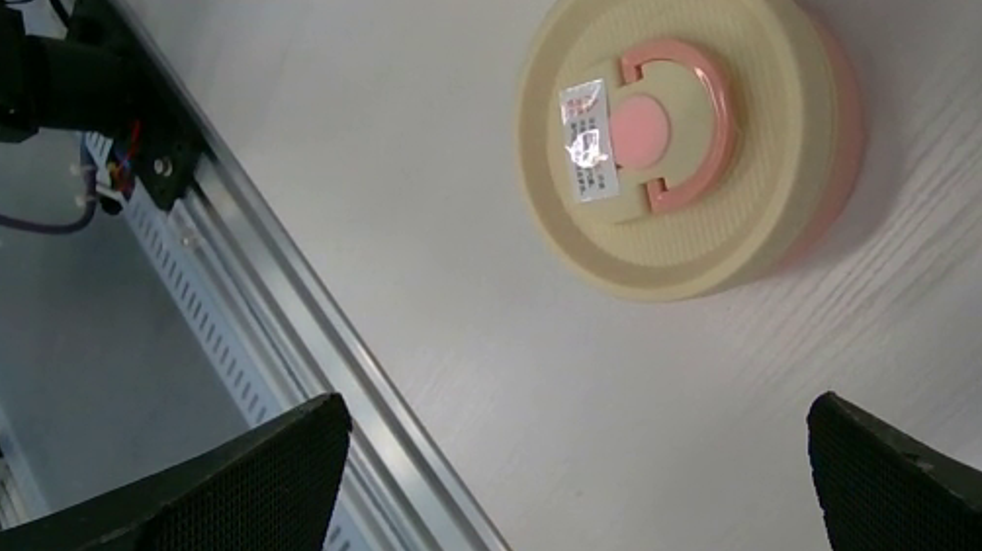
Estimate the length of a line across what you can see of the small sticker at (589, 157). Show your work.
Real span ≈ 4.1 cm
Opposite edges: (581, 84), (595, 200)
Span in the image = √((595 − 581)² + (200 − 84)²) = 117 px
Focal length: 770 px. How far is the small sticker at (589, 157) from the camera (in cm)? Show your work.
Distance from the camera = focal length × real span / span in the image = 770 × 4.1 / 117 = 27.0 cm
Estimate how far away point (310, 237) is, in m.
0.469
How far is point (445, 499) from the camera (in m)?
0.421
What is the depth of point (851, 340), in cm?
28.6
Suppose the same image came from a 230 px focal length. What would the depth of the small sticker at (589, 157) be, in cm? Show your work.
Distance from the camera = focal length × real span / span in the image = 230 × 4.1 / 117 = 8.1 cm
